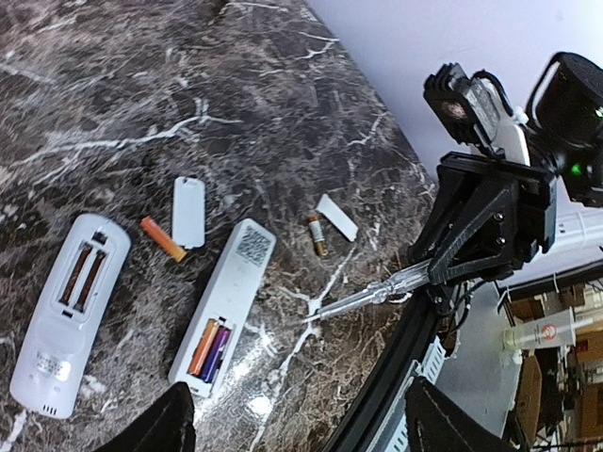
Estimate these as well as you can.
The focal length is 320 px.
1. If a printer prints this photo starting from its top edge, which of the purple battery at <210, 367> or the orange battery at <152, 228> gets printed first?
the orange battery
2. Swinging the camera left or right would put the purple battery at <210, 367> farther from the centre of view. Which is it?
right
